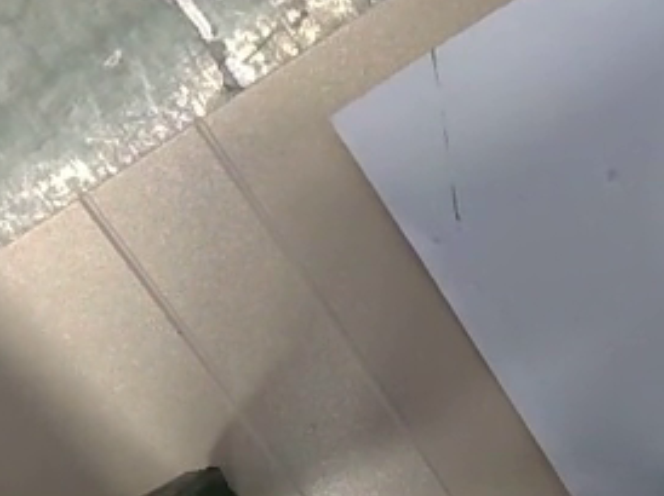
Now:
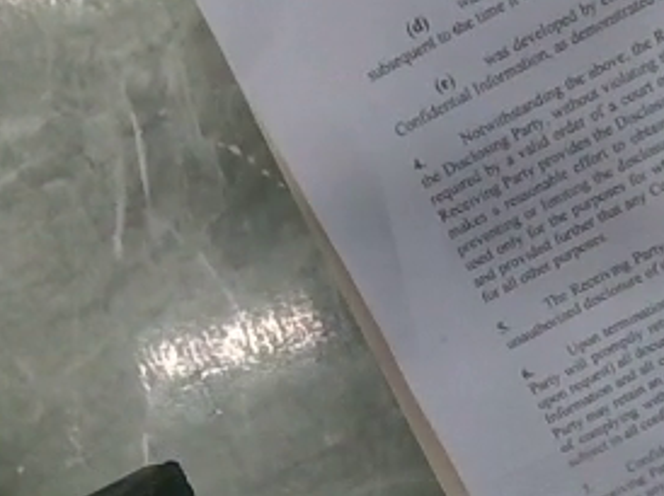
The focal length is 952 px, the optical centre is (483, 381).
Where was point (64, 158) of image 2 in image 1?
out of view
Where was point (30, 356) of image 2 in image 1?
out of view
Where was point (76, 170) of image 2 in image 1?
out of view
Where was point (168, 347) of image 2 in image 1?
out of view
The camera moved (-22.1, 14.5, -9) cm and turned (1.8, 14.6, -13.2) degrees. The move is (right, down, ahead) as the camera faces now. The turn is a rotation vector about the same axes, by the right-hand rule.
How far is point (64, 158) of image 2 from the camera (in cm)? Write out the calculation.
Same point in image 1: out of view, so can't triangulate
Estimated depth ≈ 22.4 cm
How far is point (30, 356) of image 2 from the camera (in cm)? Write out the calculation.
Same point in image 1: out of view, so can't triangulate
Estimated depth ≈ 24.1 cm
